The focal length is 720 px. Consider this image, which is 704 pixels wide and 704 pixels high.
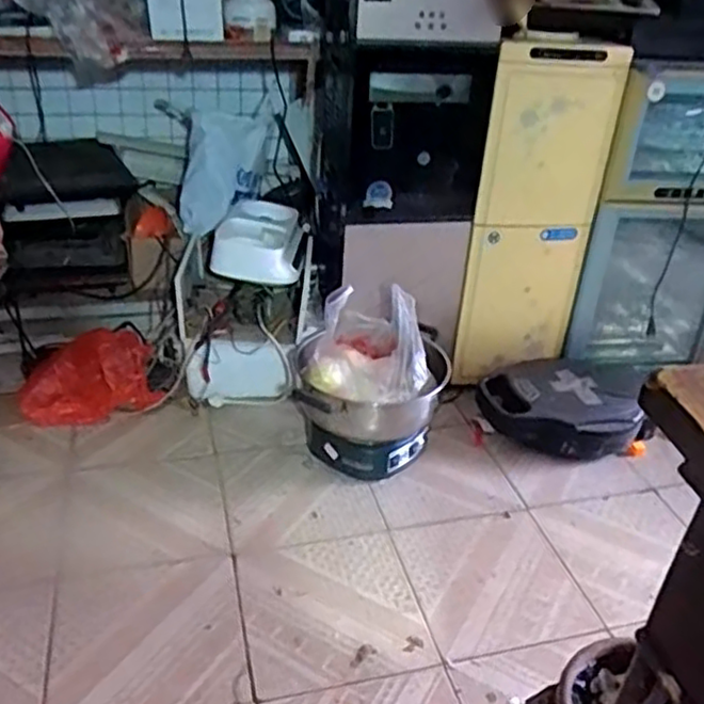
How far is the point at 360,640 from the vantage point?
119.1 centimetres

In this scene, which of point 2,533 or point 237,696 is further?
point 2,533

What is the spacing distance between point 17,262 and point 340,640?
1.191m

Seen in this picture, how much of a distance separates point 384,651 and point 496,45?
1.176m

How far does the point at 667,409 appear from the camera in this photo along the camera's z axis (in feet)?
1.313

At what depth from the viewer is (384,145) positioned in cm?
158.5

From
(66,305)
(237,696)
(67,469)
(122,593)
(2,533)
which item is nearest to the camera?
(237,696)

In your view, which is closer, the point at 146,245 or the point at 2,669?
the point at 2,669

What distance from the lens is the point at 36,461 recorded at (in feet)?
5.175

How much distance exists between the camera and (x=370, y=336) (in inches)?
65.03

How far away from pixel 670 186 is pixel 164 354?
4.146ft

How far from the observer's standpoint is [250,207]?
6.151 feet

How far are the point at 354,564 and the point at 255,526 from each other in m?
0.219

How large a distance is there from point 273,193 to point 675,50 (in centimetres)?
109.9

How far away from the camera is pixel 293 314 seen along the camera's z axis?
1.614 meters

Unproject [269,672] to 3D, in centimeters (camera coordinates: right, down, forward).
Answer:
(-13.0, 50.5, 112.7)

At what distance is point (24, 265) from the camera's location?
1.750 meters

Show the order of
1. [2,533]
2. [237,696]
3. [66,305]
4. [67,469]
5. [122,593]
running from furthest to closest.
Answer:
[66,305] → [67,469] → [2,533] → [122,593] → [237,696]

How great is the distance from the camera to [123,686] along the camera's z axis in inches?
43.41

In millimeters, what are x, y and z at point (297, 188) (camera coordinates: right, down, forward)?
(-165, -490, 2143)

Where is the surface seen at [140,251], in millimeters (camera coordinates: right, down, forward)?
(-540, -257, 1826)

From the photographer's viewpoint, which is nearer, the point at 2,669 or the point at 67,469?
the point at 2,669

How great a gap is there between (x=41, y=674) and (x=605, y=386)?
1.297 metres
